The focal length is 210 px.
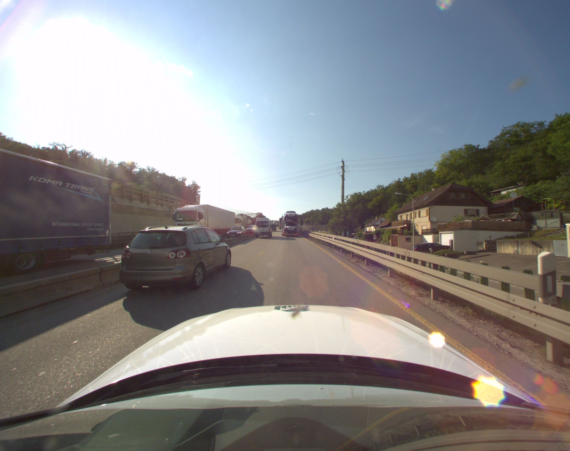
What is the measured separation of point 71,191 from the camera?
873 cm

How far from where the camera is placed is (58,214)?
823 centimetres

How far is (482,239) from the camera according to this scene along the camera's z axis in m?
24.6

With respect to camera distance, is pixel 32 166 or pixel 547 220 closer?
pixel 32 166

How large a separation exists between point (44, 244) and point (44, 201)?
1.54m

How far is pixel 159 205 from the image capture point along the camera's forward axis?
26207 mm

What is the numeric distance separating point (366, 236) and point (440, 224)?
2084 centimetres

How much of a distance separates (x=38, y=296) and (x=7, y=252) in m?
4.68

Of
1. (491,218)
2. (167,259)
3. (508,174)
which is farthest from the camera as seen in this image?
(508,174)

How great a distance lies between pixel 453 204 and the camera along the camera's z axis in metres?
34.7

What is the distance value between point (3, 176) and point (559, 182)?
167ft

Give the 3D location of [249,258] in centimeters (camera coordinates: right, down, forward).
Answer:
(-191, 162, 1024)

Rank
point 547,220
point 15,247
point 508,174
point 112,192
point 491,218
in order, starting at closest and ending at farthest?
1. point 15,247
2. point 112,192
3. point 547,220
4. point 491,218
5. point 508,174

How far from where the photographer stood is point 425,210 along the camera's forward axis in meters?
36.6

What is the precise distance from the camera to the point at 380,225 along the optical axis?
62201 mm

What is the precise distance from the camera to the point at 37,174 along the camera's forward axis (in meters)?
7.55

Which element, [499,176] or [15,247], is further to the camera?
[499,176]

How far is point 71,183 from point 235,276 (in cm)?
826

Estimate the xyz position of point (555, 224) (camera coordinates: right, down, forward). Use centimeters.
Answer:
(2767, 4, 2218)

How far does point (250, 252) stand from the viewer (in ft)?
41.2

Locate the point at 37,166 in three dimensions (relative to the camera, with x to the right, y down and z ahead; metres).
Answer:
(-8.88, -2.02, 7.53)

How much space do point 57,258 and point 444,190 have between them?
1778 inches

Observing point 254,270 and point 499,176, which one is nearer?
point 254,270
